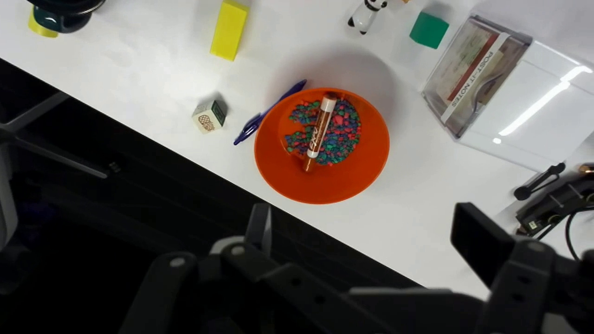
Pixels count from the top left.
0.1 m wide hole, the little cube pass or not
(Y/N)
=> Y
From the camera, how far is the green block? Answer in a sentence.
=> In this image, the depth of the green block is roughly 0.392 m.
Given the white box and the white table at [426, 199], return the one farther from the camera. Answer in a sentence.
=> Of the two, the white box and the white table, the farther is the white table.
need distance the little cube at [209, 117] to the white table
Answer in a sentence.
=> The 3D distance between the little cube and the white table comes to 0.377 m.
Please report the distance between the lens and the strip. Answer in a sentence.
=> Seen from the camera, the strip lies at a depth of 0.351 m.
